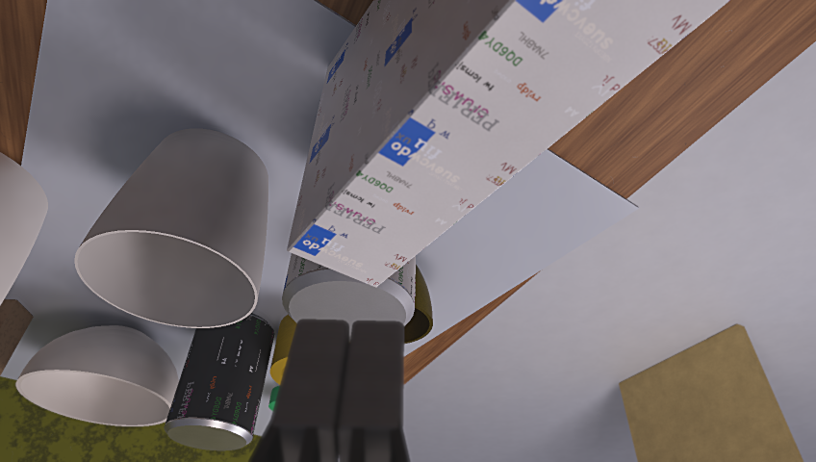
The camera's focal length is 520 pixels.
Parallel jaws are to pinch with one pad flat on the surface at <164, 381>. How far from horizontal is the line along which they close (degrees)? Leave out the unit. 6
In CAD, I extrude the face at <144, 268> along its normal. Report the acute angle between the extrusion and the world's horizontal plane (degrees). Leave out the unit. 6
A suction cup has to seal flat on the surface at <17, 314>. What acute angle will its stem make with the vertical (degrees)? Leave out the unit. 90
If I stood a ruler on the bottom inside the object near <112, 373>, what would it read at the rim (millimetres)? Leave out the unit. 64
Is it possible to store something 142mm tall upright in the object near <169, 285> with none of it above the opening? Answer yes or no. No
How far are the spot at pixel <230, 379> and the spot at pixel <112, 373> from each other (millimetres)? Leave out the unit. 107
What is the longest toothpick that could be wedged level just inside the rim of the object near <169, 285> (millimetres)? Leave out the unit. 95
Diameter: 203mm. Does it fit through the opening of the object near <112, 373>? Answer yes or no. No
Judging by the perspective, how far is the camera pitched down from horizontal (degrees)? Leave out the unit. 40
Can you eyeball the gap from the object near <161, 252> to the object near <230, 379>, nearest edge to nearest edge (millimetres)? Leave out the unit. 131
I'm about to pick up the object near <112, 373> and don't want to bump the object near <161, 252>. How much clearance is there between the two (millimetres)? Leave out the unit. 175
